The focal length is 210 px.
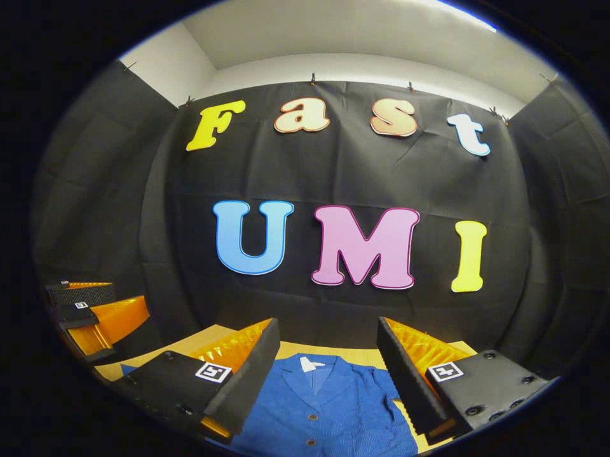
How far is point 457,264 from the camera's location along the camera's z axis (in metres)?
0.202

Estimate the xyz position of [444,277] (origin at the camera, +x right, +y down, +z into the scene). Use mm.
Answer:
(173, 70, 204)

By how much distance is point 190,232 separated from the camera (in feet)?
0.909

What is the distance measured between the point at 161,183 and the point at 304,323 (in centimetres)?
35.6

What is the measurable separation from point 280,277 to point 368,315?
4.82 inches

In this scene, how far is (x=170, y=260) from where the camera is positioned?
288 millimetres

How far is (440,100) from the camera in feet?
0.763

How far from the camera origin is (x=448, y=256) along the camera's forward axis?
0.205 meters

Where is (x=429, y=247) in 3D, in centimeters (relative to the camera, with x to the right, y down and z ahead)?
(14.8, 2.6, 21.1)

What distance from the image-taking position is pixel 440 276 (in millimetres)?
206

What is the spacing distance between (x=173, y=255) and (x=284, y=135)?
0.278 meters

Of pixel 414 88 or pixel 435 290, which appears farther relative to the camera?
pixel 414 88

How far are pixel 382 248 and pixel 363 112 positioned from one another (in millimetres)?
227

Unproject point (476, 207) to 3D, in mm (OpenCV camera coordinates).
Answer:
(232, -35, 203)

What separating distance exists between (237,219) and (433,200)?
25.3 cm

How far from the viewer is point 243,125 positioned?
0.282 m

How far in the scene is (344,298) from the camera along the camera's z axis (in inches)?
8.90

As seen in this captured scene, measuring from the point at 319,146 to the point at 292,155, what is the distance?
0.124 feet

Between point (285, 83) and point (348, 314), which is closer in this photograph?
point (348, 314)

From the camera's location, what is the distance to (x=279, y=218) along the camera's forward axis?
0.249m

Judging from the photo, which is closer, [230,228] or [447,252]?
[447,252]
